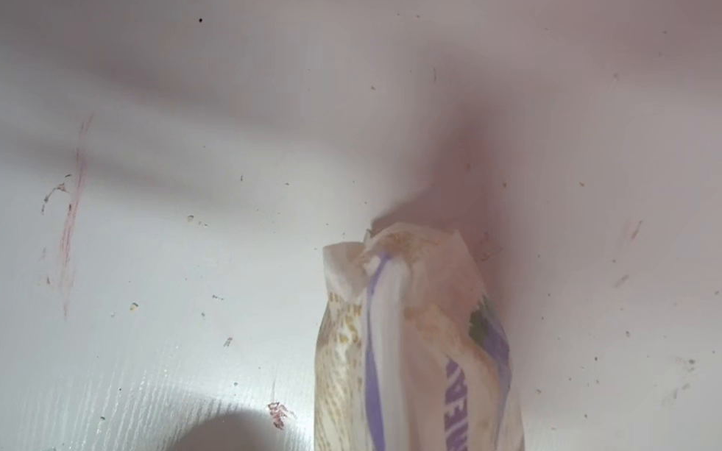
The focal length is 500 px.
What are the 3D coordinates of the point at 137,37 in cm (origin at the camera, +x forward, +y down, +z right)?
(30.7, -9.9, -12.3)

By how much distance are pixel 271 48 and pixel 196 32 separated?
44mm

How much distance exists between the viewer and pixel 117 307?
0.314 metres

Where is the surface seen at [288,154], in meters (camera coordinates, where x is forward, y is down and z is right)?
(0.293, -0.037, -0.039)

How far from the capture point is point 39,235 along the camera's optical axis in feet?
1.054

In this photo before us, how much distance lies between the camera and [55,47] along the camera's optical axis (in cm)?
31.6

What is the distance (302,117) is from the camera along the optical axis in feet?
0.955

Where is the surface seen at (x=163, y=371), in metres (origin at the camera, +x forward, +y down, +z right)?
(0.310, 0.081, -0.114)

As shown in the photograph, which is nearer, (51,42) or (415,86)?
(415,86)

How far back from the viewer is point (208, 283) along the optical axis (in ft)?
0.997

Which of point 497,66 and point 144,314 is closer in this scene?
point 497,66

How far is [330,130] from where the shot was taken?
288mm

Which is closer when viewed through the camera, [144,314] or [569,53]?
[569,53]

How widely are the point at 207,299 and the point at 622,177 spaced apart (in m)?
0.247

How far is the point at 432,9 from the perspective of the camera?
0.276 metres

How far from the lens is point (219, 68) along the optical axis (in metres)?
0.299

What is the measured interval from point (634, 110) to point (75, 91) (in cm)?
31.8

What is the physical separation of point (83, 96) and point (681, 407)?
1.253 ft

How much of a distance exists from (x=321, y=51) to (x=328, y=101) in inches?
1.03

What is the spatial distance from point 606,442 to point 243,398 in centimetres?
21.4

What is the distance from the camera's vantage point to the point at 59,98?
31.6 cm
